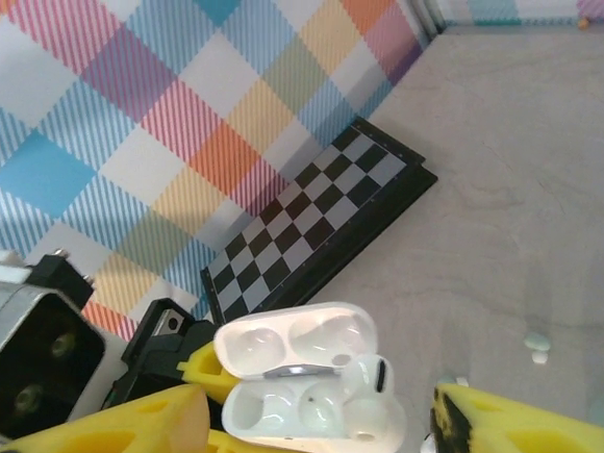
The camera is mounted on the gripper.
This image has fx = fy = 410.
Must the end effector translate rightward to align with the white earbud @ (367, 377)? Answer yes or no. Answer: yes
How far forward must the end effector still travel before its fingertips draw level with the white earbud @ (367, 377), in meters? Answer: 0.024
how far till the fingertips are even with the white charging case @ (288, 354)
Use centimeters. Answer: 3.6
